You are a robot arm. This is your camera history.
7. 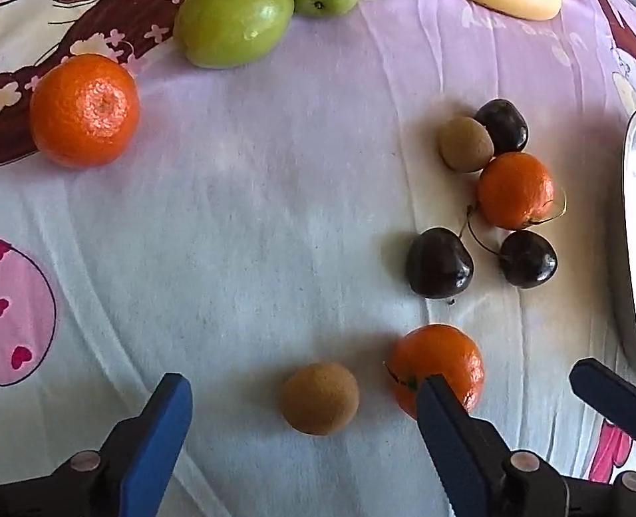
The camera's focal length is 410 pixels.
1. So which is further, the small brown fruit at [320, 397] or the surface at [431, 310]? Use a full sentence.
Comparing the small brown fruit at [320, 397] with the surface at [431, 310], the object at greater depth is the surface at [431, 310].
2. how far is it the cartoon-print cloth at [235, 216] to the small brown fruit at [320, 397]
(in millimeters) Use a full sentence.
Measured in 3D, the distance from the cartoon-print cloth at [235, 216] to the small brown fruit at [320, 397] is 71 mm.
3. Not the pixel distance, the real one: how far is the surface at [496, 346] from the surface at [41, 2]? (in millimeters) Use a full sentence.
A string stretched from the surface at [496, 346] to the surface at [41, 2] would measure 271 mm.
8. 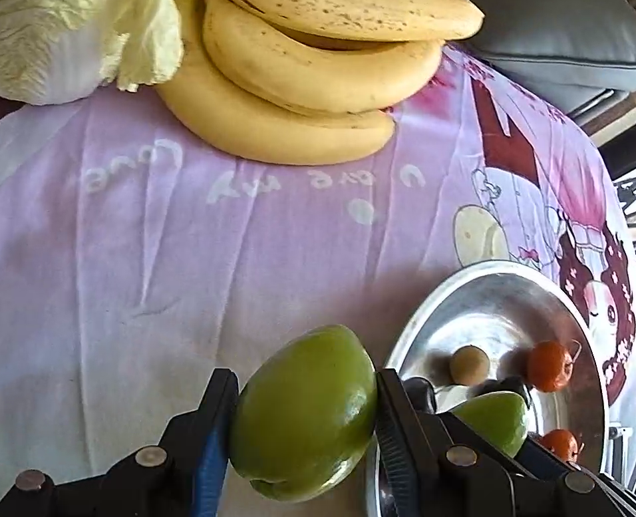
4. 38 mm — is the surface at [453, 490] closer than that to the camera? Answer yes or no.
No.
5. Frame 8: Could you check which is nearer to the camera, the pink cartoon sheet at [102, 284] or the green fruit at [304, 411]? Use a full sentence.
From the camera's viewpoint, the closer of the pink cartoon sheet at [102, 284] and the green fruit at [304, 411] is the green fruit.
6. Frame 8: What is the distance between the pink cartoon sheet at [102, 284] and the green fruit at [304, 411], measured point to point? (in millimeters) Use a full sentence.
distance from the pink cartoon sheet at [102, 284] to the green fruit at [304, 411] is roughly 130 mm
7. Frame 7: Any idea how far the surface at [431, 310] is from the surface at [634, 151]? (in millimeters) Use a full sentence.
As the crow flies, the surface at [431, 310] to the surface at [634, 151] is 244 mm.
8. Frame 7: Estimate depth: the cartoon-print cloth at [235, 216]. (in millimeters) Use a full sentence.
The z-distance from the camera to the cartoon-print cloth at [235, 216] is 148 mm.
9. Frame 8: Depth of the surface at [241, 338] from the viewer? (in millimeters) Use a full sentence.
The surface at [241, 338] sits 196 mm from the camera.
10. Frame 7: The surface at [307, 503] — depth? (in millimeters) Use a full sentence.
The range from the camera to the surface at [307, 503] is 135 mm.
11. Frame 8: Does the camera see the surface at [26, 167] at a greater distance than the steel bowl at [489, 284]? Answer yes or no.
No.
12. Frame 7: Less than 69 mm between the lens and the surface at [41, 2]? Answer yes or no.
No.
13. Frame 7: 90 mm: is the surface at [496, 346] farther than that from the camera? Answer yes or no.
Yes.
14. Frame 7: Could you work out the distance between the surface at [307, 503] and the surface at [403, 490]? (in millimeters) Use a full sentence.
The actual distance between the surface at [307, 503] and the surface at [403, 490] is close to 42 mm.
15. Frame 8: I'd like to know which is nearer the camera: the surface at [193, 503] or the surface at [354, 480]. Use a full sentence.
Measured from the camera, the closer of the surface at [193, 503] and the surface at [354, 480] is the surface at [193, 503].
